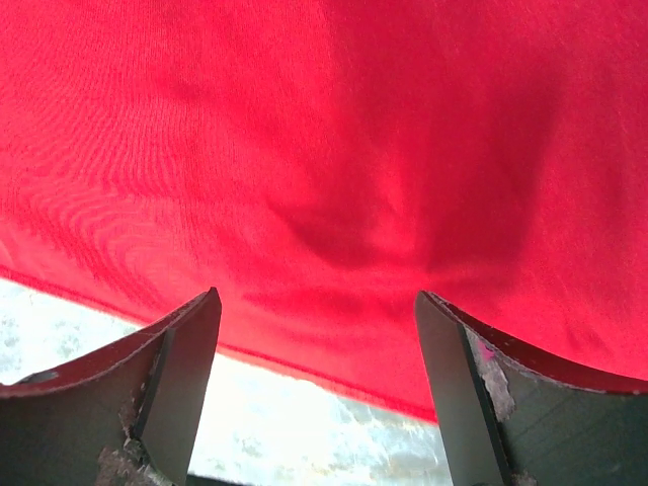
(1) Which is nearer to the camera, would you say: the spot at pixel column 176, row 49 or the spot at pixel column 76, row 355?
(A) the spot at pixel column 176, row 49 (B) the spot at pixel column 76, row 355
Solution: A
(2) Can you tell how far the spot at pixel column 448, row 69 is from the camera?
(A) 61 mm (B) 124 mm
Solution: B
(3) What's the distance to the spot at pixel column 291, row 46 from the camera position?
(A) 475 mm (B) 903 mm (C) 249 mm (D) 131 mm
Solution: D
(4) Find the depth of the spot at pixel column 86, row 374.
(A) 75 mm (B) 22 mm (C) 41 mm
Solution: A
(5) How much distance separates the camera from the spot at pixel column 279, row 197?
(A) 302 mm (B) 83 mm (C) 44 mm (D) 158 mm
Solution: D
